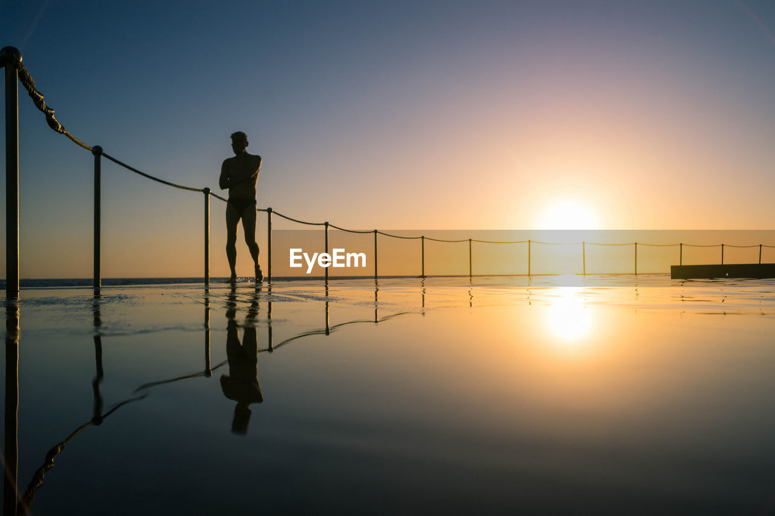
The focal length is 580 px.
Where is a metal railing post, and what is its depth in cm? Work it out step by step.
Location: (97, 216)
Edges: (97, 145), (97, 292)
Apparent size = 292 - 145 = 147 px
Actual size ≈ 116.4 cm
Depth = focal length · actual size / apparent size = 580 · 116.4 / 147 = 459.3 cm
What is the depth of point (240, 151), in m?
5.825
